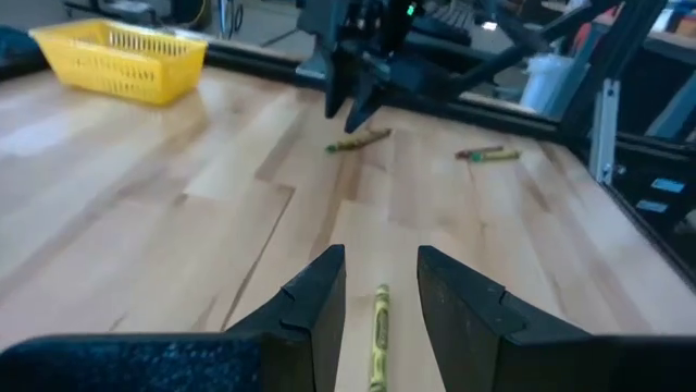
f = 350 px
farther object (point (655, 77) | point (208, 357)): Point (655, 77).
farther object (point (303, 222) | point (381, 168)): Point (381, 168).
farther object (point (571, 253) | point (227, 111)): Point (227, 111).
